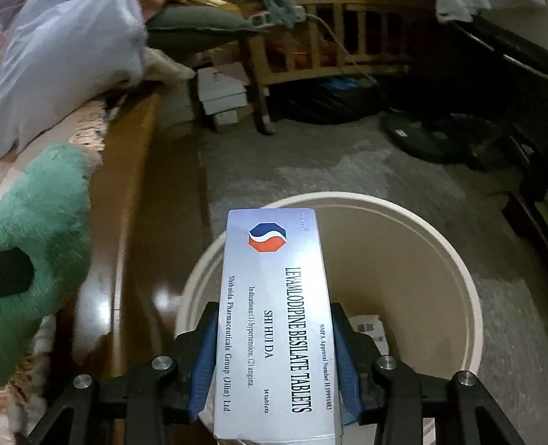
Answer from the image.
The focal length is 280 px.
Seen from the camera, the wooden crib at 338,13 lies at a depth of 70cm.
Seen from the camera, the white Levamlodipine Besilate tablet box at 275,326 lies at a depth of 10cm.
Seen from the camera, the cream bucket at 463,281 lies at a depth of 20cm.
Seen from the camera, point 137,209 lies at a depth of 21cm.
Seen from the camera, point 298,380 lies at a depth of 8cm.
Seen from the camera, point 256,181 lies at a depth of 86cm.
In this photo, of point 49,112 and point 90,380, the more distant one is point 49,112.
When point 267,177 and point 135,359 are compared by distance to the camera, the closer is point 135,359.
